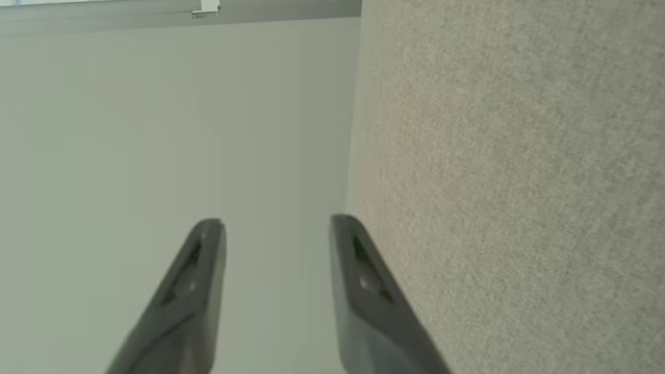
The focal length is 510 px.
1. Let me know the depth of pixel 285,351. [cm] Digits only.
106.5
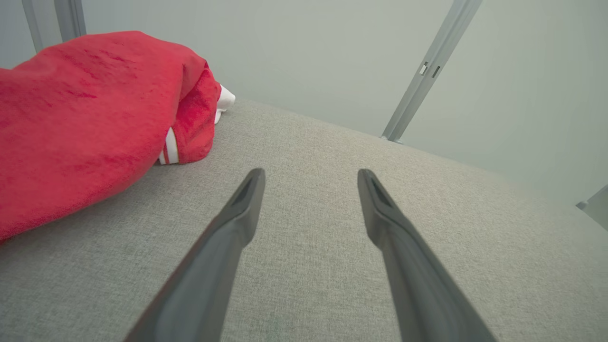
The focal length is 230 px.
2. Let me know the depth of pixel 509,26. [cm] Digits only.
60.7
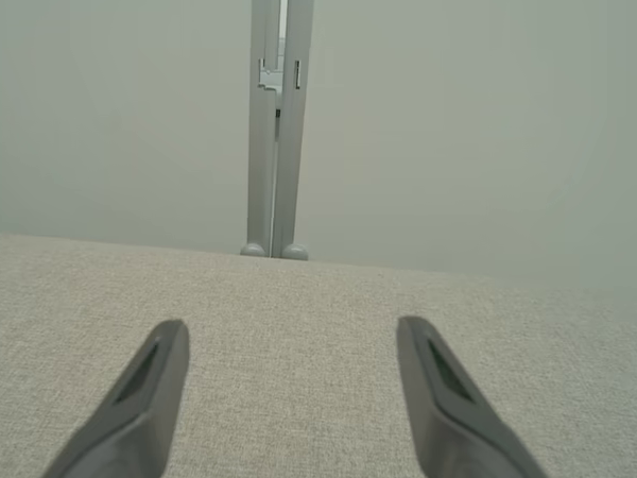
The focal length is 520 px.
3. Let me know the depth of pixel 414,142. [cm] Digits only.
76.0
